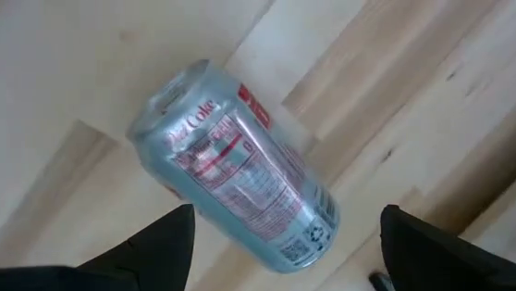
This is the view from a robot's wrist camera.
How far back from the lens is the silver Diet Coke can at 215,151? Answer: 13.7 centimeters.
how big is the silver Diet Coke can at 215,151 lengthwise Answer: 12.7 centimeters.
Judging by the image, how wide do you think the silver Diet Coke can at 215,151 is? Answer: 6.1 centimeters.
